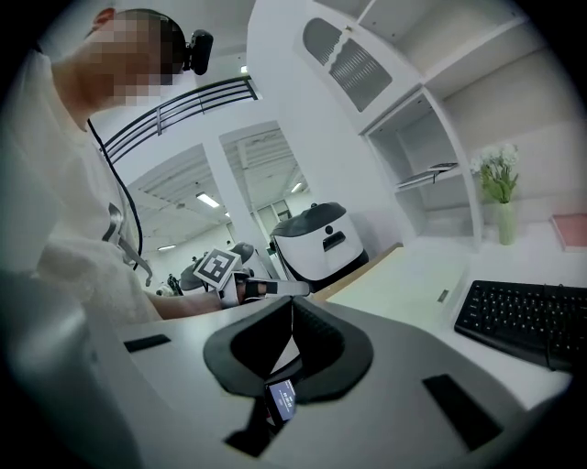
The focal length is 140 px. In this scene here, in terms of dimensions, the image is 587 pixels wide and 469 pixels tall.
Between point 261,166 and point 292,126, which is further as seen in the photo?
point 261,166

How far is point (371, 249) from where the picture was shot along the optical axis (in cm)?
107.7

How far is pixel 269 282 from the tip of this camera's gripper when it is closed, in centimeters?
11.2

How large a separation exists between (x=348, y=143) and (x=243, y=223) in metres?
1.249

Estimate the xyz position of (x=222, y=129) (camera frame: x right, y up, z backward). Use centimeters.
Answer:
(-89.8, 129.6, -142.5)

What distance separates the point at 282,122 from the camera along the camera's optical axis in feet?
4.912

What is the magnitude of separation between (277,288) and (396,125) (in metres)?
0.693

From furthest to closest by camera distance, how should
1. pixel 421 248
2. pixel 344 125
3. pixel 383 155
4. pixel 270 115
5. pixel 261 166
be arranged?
pixel 261 166 → pixel 270 115 → pixel 344 125 → pixel 383 155 → pixel 421 248

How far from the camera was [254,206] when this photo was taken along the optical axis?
3.334 m

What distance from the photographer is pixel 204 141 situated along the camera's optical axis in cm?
137.3

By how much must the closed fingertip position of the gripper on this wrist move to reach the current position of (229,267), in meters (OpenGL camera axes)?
(-0.093, -0.005, -0.098)

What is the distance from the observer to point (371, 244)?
1.042 metres

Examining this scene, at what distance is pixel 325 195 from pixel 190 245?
3897 mm

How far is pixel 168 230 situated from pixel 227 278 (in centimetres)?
453.9

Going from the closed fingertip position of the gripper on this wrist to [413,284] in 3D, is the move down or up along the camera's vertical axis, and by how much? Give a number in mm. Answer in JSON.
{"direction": "down", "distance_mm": 74}

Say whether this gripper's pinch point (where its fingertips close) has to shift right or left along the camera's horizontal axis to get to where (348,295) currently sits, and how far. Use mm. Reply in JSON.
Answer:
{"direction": "right", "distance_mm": 155}

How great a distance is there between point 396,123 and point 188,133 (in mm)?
2168

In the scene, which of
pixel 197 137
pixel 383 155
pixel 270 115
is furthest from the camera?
pixel 270 115

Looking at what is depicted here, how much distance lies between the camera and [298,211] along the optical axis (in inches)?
145.37

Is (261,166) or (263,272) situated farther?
(261,166)

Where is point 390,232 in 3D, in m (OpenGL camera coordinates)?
(0.654, -0.008, -0.821)

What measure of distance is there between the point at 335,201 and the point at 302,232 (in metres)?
0.663

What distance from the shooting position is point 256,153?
2.534 meters

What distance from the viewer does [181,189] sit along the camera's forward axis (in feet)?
8.031

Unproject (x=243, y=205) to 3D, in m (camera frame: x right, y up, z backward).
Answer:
(-0.552, 0.285, -1.488)

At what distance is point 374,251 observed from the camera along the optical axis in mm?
1037

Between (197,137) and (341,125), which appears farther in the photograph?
(197,137)
